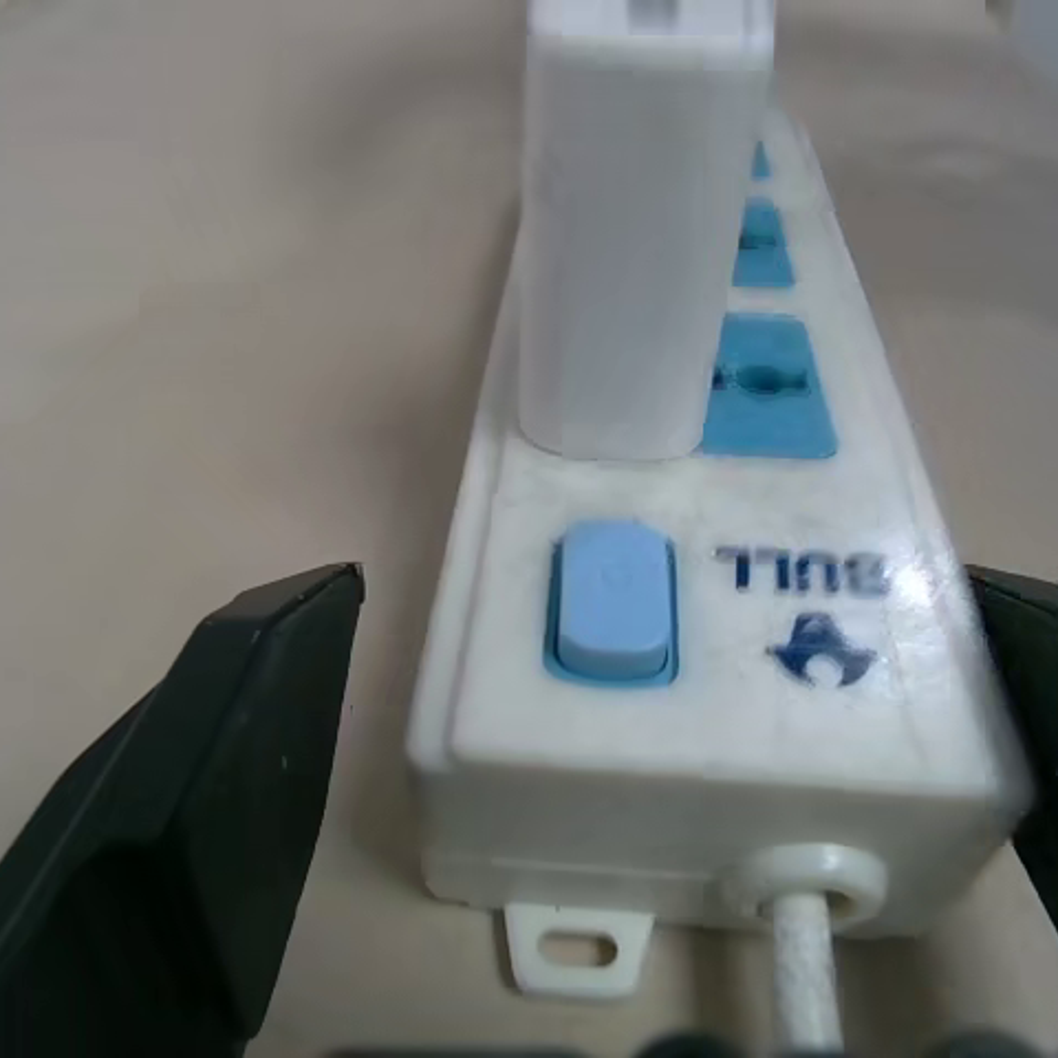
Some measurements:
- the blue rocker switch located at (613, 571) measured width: 0.5 inches
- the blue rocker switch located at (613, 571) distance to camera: 3.5 inches
